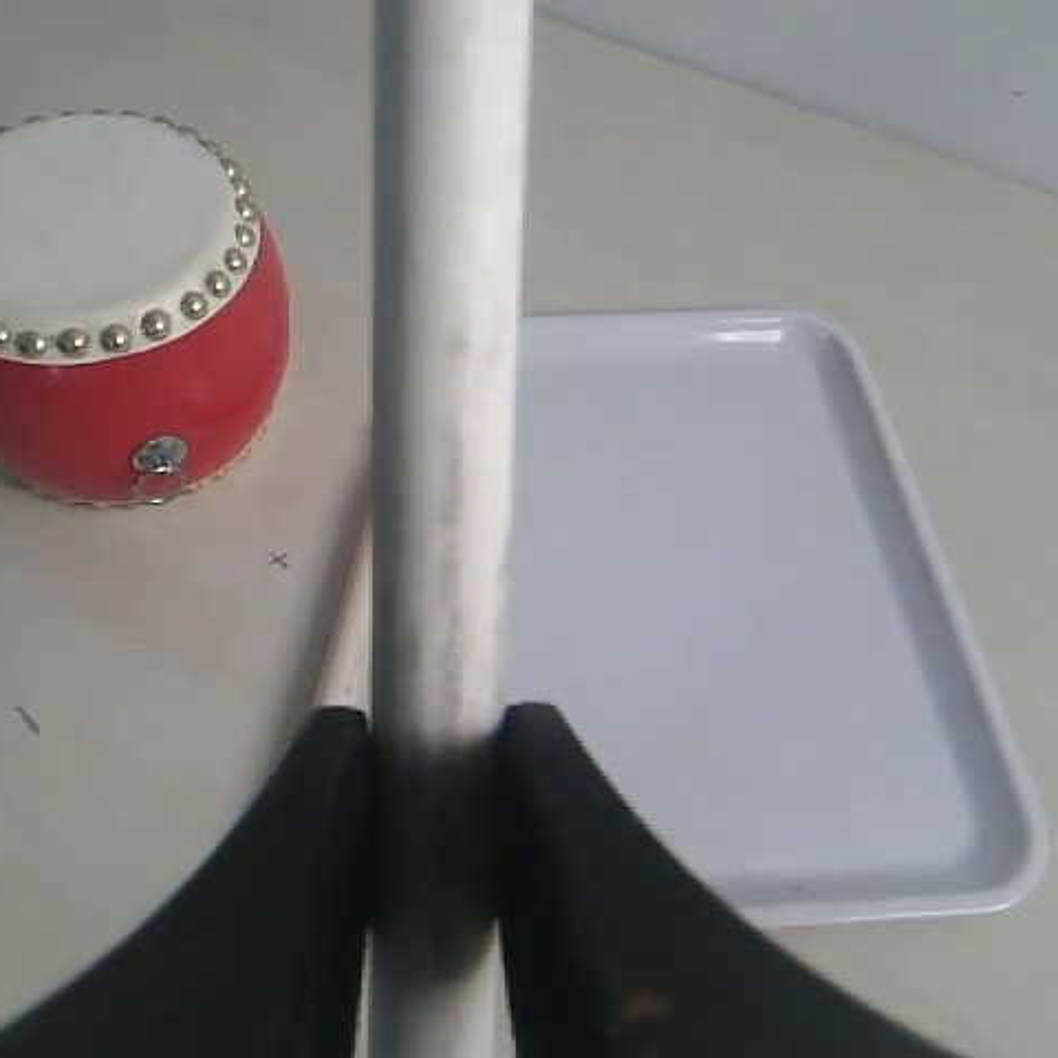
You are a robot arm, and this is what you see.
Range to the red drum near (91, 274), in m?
~0.359 metres
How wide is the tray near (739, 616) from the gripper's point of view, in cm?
~16.5 centimetres
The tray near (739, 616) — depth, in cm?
~41.1 centimetres
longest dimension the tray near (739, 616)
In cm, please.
~26.1 centimetres
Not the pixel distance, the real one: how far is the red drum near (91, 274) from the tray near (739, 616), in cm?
~26.3 centimetres
